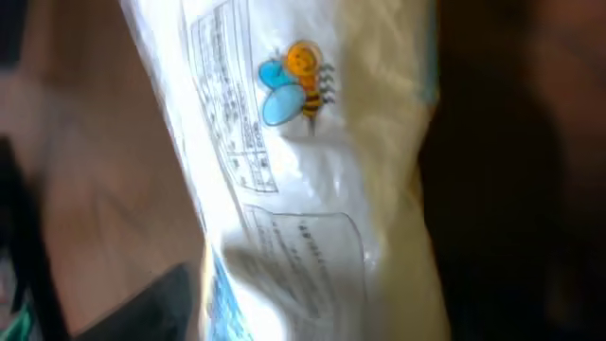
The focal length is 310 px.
Question: Do you know how far the fingertips are from the packet seen at (x=312, y=142)? Reply in plain English.
Answer: Straight-line range from the fingertips to the packet seen at (x=312, y=142): 50 mm.

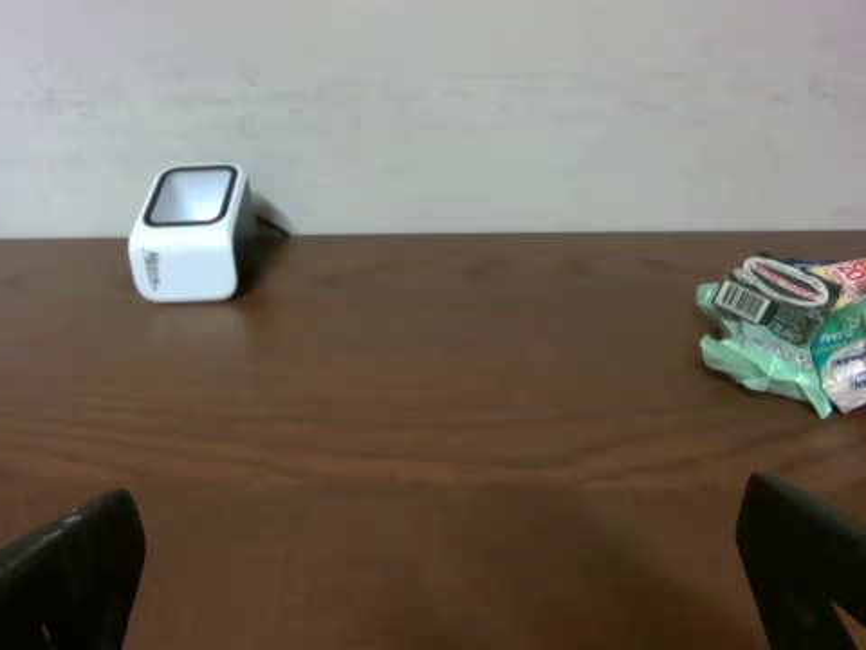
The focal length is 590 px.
Question: Do you know how far the fingertips are from the packets? Reply in plain English.
Answer: Straight-line range from the fingertips to the packets: 381 mm.

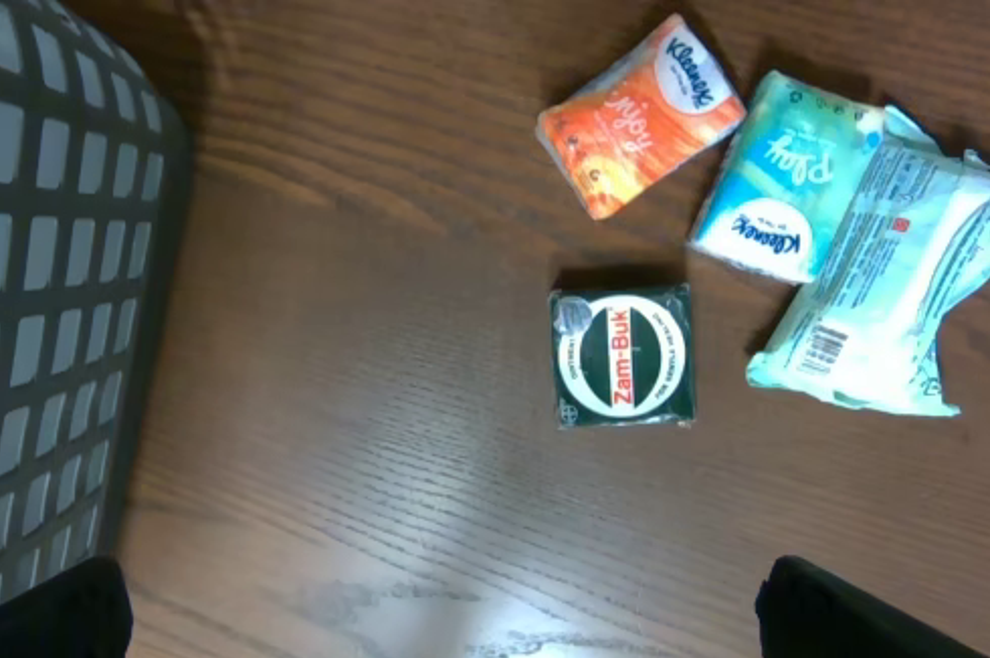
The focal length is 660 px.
Question: Do you know how far the fingertips are from the orange Kleenex pack seen at (x=639, y=118)? Reply in plain English.
Answer: Straight-line range from the fingertips to the orange Kleenex pack seen at (x=639, y=118): 236 mm.

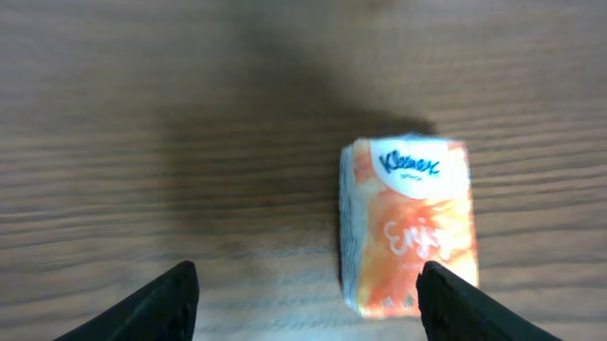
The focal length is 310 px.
Question: Do you know how far the fingertips are from the pack? Reply in plain English.
Answer: Straight-line range from the fingertips to the pack: 52 mm.

